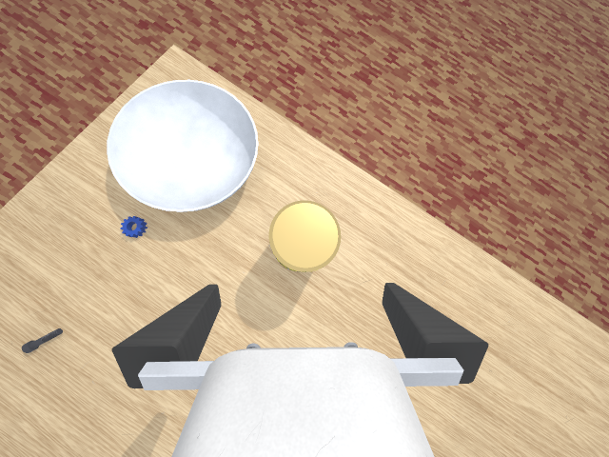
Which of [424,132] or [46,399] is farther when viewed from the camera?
[424,132]

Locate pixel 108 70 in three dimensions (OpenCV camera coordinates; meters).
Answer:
(-1.190, -0.958, 1.364)

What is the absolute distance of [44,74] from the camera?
132.1 cm

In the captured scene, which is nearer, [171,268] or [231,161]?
[171,268]

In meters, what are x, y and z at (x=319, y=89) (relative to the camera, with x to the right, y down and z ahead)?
(0.097, -0.921, 1.481)

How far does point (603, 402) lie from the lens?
0.333 metres

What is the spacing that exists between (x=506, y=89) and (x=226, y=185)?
2.259m

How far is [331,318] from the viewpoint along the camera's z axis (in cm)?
31.8

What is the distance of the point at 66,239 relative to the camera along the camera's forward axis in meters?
0.304

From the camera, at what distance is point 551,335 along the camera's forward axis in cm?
34.4

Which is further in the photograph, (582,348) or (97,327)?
(582,348)

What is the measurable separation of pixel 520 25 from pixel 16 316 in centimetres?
305.7

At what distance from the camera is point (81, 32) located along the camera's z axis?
139.3cm

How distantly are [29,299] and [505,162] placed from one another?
7.129 feet

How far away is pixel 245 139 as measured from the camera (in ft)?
1.093

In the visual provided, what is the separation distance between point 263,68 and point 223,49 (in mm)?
285

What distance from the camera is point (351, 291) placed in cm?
32.8
